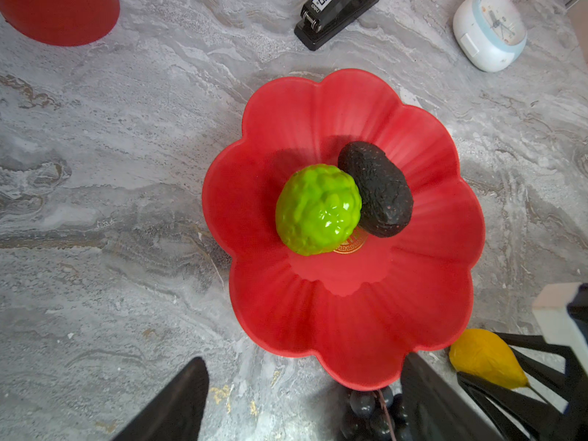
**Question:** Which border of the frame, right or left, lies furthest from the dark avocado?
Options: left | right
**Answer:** left

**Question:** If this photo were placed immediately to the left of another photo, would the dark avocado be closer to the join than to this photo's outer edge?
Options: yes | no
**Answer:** yes

